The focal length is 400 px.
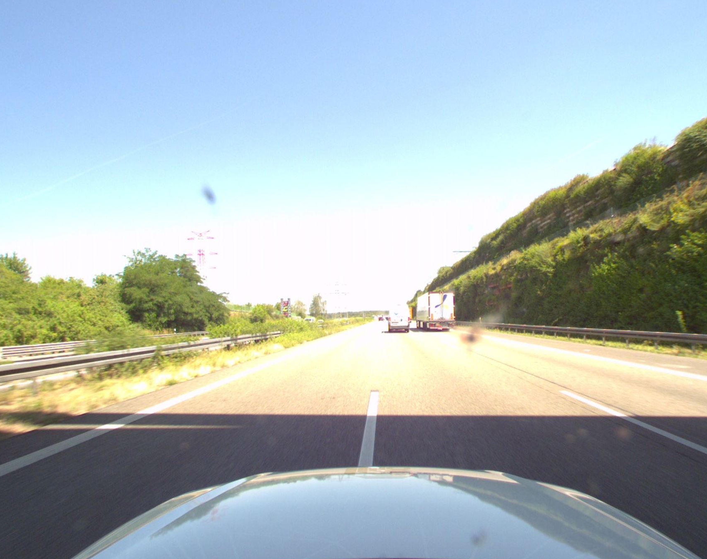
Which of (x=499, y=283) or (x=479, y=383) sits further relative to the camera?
(x=499, y=283)

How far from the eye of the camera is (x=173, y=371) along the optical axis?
35.6ft

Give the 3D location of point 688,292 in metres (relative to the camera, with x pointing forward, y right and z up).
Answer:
(17.57, 15.15, -0.58)

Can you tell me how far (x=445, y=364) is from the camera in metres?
12.1

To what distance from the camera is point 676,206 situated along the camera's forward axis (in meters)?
20.3

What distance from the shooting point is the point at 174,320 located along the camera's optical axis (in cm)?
5646

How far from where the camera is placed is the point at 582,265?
95.6 ft

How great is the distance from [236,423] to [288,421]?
73 cm

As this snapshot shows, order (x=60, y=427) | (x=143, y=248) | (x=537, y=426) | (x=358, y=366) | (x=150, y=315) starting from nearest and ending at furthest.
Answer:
1. (x=537, y=426)
2. (x=60, y=427)
3. (x=358, y=366)
4. (x=150, y=315)
5. (x=143, y=248)

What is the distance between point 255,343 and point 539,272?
92.3 feet

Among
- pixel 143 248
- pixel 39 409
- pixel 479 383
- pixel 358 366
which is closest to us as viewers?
pixel 39 409

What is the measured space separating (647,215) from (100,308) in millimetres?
47144

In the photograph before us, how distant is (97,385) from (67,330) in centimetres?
3499

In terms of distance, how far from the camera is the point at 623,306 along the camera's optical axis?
22554 mm

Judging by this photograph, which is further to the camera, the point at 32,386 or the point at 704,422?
the point at 32,386

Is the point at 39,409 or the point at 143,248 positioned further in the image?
the point at 143,248

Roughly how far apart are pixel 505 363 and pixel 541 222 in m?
47.8

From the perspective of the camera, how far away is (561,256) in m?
32.3

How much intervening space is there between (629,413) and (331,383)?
5.85 m

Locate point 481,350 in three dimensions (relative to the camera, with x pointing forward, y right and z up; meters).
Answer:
(16.76, 5.48, -3.03)

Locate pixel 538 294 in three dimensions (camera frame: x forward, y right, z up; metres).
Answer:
(35.43, 16.64, -1.33)

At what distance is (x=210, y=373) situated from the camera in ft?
37.6

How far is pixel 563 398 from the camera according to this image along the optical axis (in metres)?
6.92
